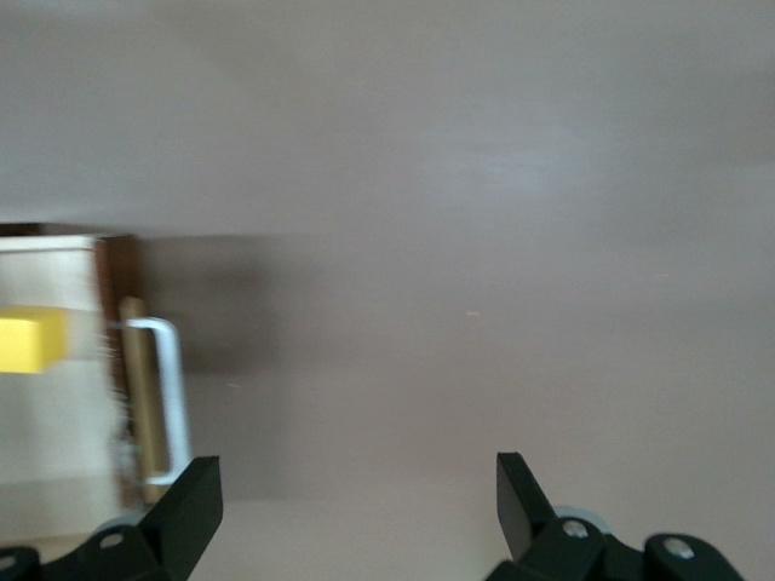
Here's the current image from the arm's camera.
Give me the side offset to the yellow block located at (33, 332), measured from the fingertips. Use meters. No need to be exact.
Measured sideways from the fingers, the position of the yellow block located at (33, 332) is 0.32 meters to the left.
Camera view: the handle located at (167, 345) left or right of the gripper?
In the photo, the handle located at (167, 345) is found to the left of the gripper.
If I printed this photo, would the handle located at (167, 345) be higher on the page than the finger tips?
Yes.
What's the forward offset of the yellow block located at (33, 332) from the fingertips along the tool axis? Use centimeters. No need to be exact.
Counting only the direction the gripper points, the yellow block located at (33, 332) is ahead of the jaw tips by 28 centimeters.
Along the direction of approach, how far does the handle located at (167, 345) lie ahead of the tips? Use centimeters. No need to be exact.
Ignoring sideways offset, the handle located at (167, 345) is ahead of the fingertips along the gripper's axis by 27 centimeters.
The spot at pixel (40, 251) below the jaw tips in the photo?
No.
